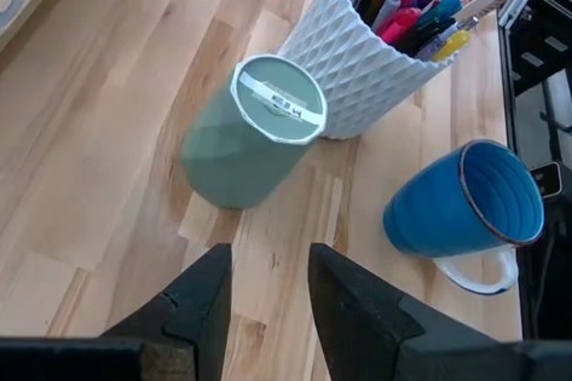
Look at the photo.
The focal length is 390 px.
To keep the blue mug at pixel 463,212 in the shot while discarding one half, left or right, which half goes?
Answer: left
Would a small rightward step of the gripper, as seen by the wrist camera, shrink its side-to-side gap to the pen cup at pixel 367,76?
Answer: yes
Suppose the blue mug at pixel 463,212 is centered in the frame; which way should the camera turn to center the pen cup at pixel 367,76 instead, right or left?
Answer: left
